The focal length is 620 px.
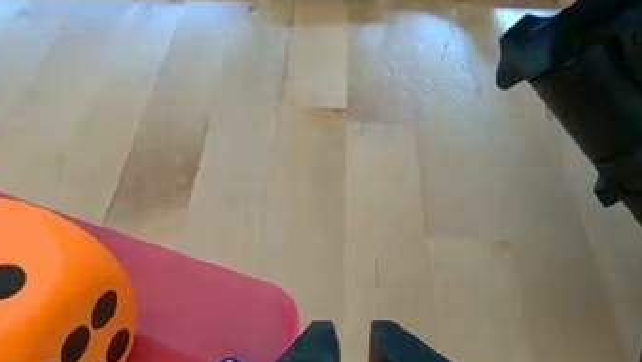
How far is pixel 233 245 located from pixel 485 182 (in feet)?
0.53

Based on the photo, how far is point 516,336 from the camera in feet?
1.01

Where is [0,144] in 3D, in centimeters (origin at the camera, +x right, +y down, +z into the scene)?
(-21.0, -2.4, 39.3)

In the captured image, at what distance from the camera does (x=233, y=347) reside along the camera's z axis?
28.3cm

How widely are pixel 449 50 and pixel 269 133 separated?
0.562 feet

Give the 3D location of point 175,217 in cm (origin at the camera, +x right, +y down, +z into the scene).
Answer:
(-8.5, 2.1, 35.4)

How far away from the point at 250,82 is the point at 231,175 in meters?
0.10

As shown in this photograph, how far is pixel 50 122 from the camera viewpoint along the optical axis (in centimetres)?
41.2

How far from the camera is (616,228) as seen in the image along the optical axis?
0.37 m

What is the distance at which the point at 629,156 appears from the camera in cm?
26.0

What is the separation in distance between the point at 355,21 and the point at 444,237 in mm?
235

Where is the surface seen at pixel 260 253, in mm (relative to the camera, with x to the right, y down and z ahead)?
(-34, 40, 338)

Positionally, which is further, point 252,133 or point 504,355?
point 252,133

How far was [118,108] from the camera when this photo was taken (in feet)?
1.40

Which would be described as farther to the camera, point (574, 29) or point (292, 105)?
point (292, 105)

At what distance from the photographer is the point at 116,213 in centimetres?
35.3

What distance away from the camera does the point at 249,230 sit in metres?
0.35

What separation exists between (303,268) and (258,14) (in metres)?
0.27

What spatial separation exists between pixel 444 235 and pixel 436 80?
6.02 inches

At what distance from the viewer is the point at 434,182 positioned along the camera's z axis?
0.39m

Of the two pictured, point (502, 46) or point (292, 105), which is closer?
point (502, 46)
